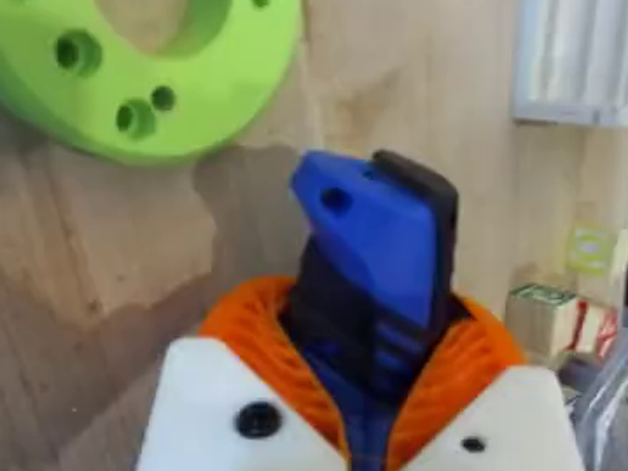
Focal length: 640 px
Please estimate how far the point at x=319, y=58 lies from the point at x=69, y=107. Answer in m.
0.097 m

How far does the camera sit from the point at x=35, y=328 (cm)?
16.6 cm

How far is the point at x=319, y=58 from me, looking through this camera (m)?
0.216 m

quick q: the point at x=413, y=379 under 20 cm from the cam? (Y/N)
Y

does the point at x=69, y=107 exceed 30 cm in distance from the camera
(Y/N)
N

